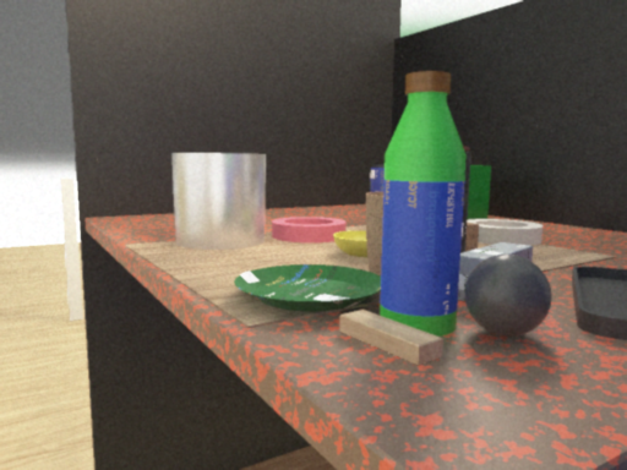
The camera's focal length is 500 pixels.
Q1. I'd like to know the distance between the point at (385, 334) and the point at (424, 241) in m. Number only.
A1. 0.068

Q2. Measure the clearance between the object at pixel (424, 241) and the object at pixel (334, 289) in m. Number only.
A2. 0.011

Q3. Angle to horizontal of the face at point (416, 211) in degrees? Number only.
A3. 90

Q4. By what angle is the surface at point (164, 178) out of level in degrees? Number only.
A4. 90

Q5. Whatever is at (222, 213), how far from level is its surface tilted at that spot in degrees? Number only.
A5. 89

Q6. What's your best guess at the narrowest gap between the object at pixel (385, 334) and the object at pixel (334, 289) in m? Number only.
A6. 0.018

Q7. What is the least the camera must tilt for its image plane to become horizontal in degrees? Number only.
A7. 81

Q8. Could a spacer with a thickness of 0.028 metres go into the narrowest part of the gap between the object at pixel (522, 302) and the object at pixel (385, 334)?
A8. Yes.

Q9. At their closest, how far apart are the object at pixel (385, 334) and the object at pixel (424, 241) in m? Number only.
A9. 0.009

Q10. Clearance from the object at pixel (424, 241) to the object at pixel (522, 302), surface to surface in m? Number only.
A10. 0.004

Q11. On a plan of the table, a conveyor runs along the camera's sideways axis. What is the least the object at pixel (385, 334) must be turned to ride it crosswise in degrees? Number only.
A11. 37

